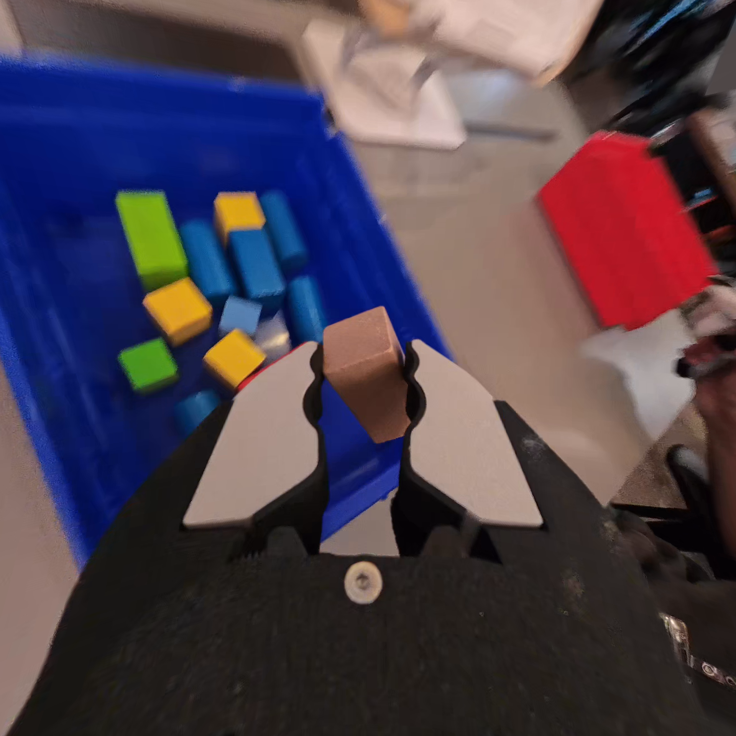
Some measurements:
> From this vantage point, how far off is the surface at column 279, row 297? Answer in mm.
The depth is 259 mm.
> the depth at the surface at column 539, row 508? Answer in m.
Depth: 0.064 m.
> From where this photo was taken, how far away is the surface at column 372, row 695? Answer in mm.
The camera is 39 mm from the surface at column 372, row 695.
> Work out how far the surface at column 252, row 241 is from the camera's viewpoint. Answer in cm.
About 25.2 cm from the camera.
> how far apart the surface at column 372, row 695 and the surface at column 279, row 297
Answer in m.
Roughly 0.254 m in a straight line.
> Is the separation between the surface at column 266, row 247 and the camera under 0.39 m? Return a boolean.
true
